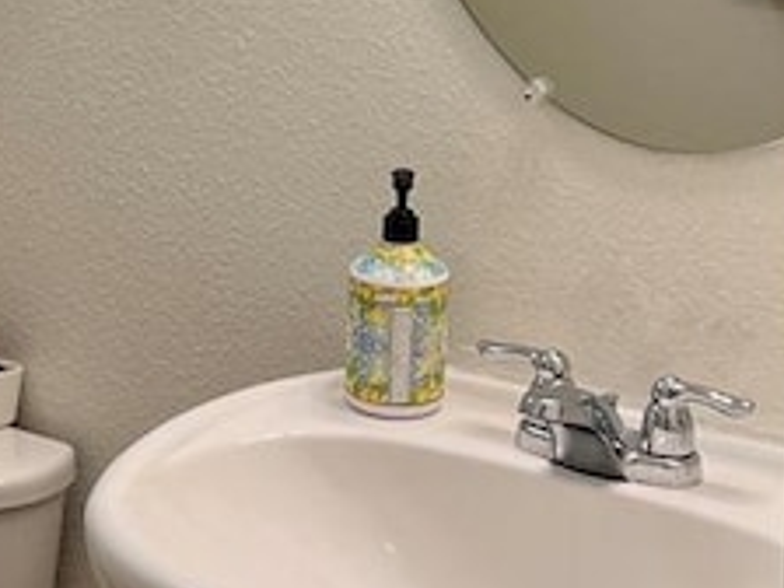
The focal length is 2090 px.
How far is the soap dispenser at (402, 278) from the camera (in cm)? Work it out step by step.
Opposite edges: (405, 167), (393, 418)
True size ≈ 19.8 cm
Apparent size = √((405 − 393)² + (418 − 167)²) = 251 px
Distance = focal length × true size ÷ apparent size = 2090 × 19.8 ÷ 251 = 164.9 cm
